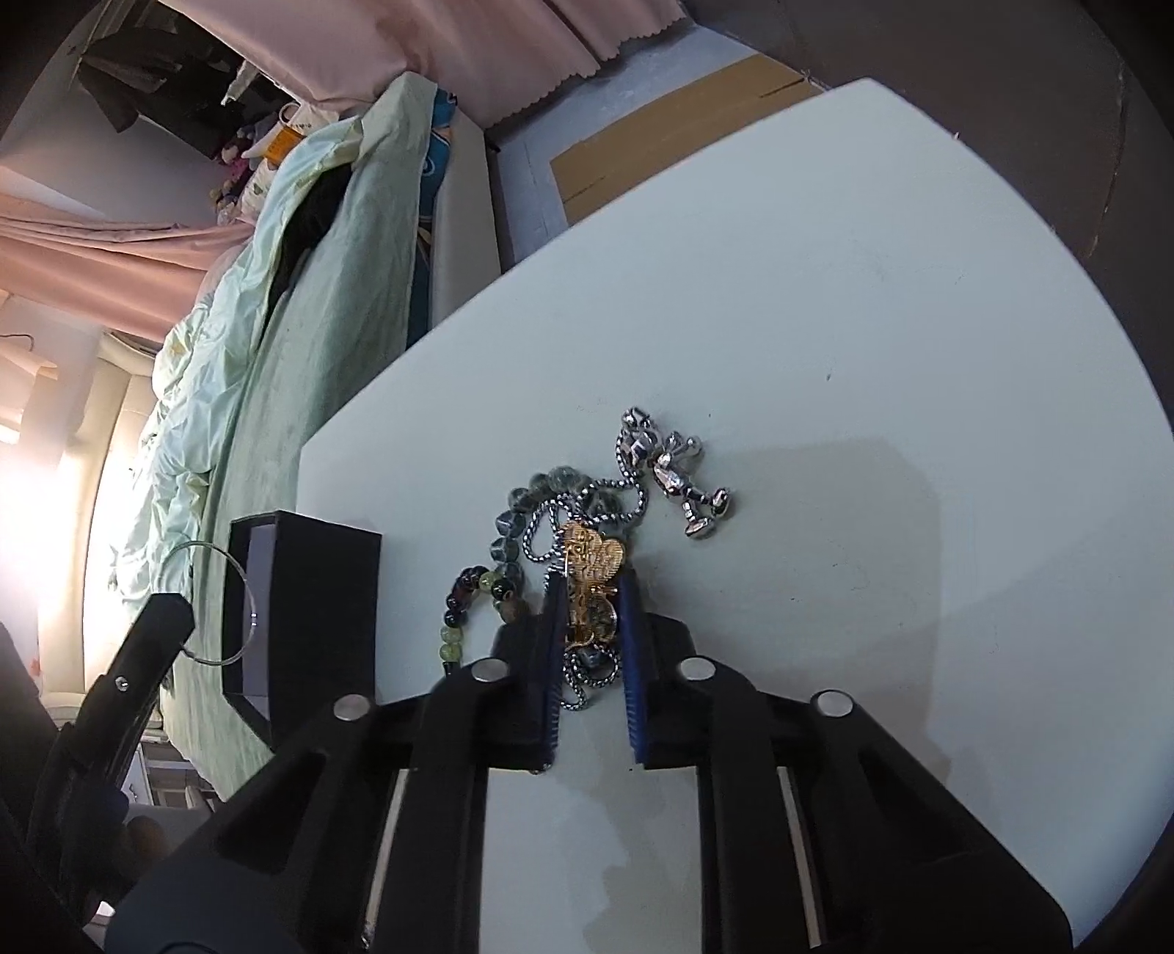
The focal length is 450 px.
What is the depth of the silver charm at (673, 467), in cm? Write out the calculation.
True span: about 1.9 cm
Edges: (656, 483), (701, 443)
Span in pixels = sqrt((701 - 656)^2 + (483 - 443)^2) = 60 px
Depth = focal length * true span / span in pixels = 450 * 1.9 / 60 = 14.2 cm
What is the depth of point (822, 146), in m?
0.129
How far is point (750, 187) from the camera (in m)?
0.145
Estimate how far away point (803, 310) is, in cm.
12.5
